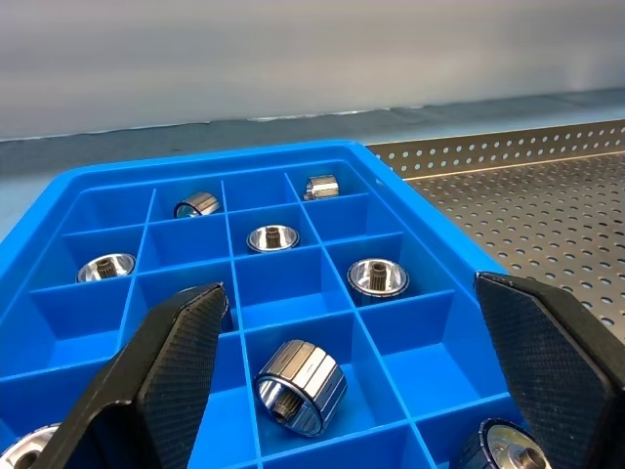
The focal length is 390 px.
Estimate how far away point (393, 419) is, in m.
0.16
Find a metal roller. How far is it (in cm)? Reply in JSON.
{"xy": [300, 386], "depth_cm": 16.4}
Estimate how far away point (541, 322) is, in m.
0.07
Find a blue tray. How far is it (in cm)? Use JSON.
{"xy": [415, 354], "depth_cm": 22.0}
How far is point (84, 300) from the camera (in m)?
0.21
